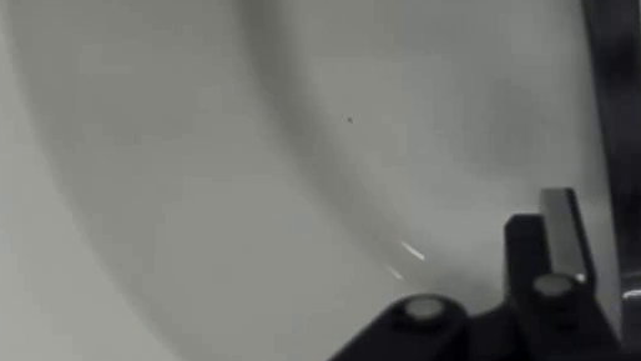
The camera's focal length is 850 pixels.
1. So how far is the white plate at 129,5 from pixel 207,9? Use a full sentence.
In the real scene, the white plate at 129,5 and pixel 207,9 are separated by 0.6 in, point to point.
2. Let me know the depth of the slim knife at 617,45. Use a full sentence.
The slim knife at 617,45 sits 6.4 in from the camera.
3. Which of these is closer to the viewer: pixel 130,347 or the white plate at 129,5? Use a full sentence.
Of pixel 130,347 and the white plate at 129,5, the camera is closer to the white plate at 129,5.
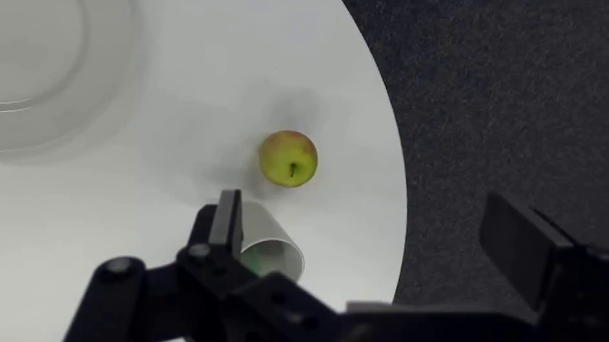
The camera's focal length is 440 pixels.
4. So how far is pixel 445,170 from the red-and-green apple at 289,159? Use a full sentence.
In the real scene, pixel 445,170 and the red-and-green apple at 289,159 are separated by 48.4 in, point to point.
5. Let me know the depth of pixel 472,237. Use a full sentence.
Pixel 472,237 sits 70.8 in from the camera.
6. Which of these is closer to the viewer: pixel 195,91 or pixel 445,170? Use a full sentence.
Of pixel 195,91 and pixel 445,170, the camera is closer to pixel 195,91.
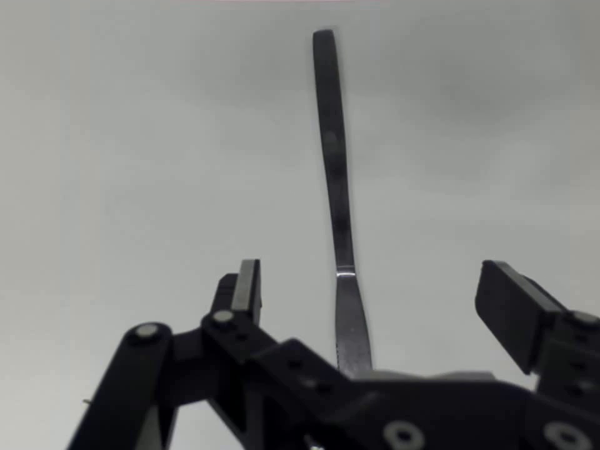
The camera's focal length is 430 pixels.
7. So how far is pixel 405,164 from the blade at 352,325? Use a full sentence.
In the real scene, pixel 405,164 and the blade at 352,325 are separated by 3.3 in, point to point.
8. Let me know the depth of the blade at 352,325. Use a full sentence.
The blade at 352,325 sits 8.5 in from the camera.
